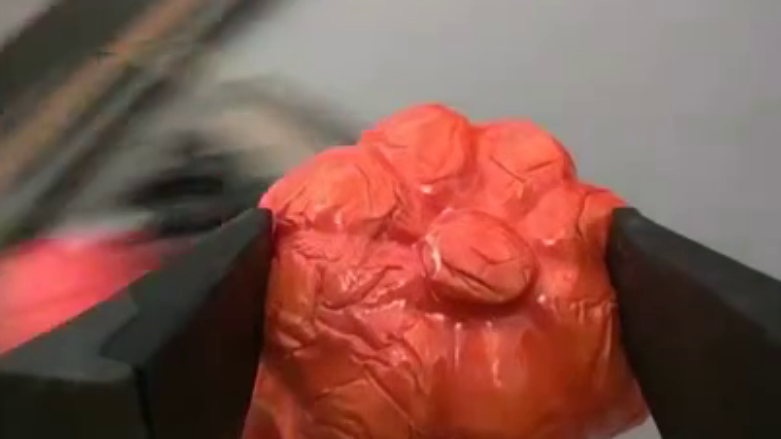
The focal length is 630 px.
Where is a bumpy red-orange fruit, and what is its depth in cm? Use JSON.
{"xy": [443, 364], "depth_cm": 8.5}
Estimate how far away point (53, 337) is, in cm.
6.3
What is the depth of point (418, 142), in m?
0.104
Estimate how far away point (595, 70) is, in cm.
39.0
